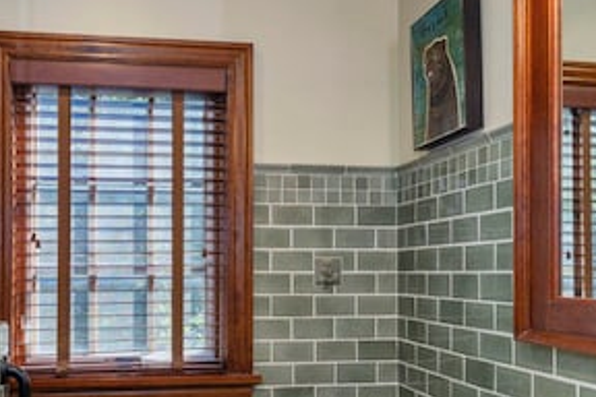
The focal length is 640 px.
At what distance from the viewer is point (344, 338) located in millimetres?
2438

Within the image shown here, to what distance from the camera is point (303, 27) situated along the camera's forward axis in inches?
99.4

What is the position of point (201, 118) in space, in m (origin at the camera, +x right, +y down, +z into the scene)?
(-0.37, -0.30, 2.43)

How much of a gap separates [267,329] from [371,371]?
1.43ft

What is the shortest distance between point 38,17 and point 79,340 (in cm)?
117

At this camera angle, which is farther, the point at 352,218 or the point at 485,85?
the point at 352,218

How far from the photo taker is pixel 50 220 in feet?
7.29

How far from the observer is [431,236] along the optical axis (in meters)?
2.26

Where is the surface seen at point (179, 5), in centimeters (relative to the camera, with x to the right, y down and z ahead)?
(-45, -71, 240)

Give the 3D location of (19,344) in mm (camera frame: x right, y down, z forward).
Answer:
(-994, 519, 2144)

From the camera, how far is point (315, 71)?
2.52m

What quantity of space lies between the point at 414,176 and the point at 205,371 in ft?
3.41

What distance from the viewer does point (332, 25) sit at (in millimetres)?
2560

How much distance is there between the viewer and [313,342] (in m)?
2.41

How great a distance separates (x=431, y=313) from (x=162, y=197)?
1043mm

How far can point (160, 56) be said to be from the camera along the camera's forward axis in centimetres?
234

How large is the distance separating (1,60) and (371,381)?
1792 millimetres

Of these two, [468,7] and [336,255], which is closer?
[468,7]

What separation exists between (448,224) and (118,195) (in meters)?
1.15

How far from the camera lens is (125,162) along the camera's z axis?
7.64 ft

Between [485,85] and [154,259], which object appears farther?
[154,259]
